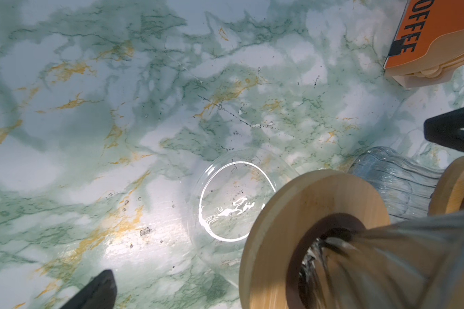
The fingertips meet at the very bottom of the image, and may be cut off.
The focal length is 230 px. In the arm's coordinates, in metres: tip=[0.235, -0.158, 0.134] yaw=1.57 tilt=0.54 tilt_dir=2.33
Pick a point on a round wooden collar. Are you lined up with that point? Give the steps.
Round wooden collar: at (280, 243)
Where the gripper would land: (168, 196)
Error right in the image ≈ 0.032 m
Error up in the image ≈ 0.006 m, ignoring height (the point only appears below the landing spot because of the viewpoint)
Image right, in the arm's axes = (cos(yaw), sin(yaw)) = (cos(1.57), sin(1.57)) = (0.001, 1.000)
Image up, in the arm's axes = (-sin(yaw), cos(yaw)) = (-1.000, 0.001)
Move = error right × image right + error up × image up = 0.032 × (0.001, 1.000) + 0.006 × (-1.000, 0.001) = (-0.006, 0.032) m
Goal = tip + move = (0.235, -0.158) + (-0.006, 0.032) = (0.229, -0.126) m
Length of the move = √((-0.006)² + 0.032²) = 0.033 m
Lined up (within 0.02 m)? 0.033 ≥ 0.02, so no
